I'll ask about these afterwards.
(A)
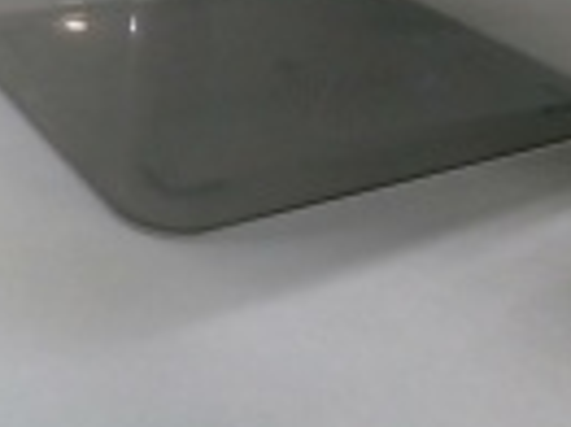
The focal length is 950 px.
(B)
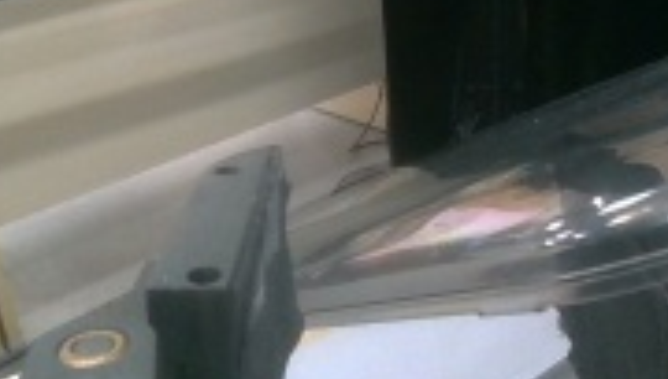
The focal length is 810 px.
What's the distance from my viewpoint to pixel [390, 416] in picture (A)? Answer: 0.230 meters
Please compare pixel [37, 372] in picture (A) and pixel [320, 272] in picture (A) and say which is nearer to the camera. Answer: pixel [37, 372] in picture (A)
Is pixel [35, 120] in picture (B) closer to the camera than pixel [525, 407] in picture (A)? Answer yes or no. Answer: no
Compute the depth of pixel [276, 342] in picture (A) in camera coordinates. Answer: 0.241 meters
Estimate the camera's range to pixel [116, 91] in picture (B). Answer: 1.475 meters
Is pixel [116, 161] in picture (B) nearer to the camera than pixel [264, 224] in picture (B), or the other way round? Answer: pixel [264, 224] in picture (B)
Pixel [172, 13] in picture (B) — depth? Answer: 1.495 meters
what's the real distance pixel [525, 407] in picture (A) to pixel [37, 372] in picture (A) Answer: 0.113 meters
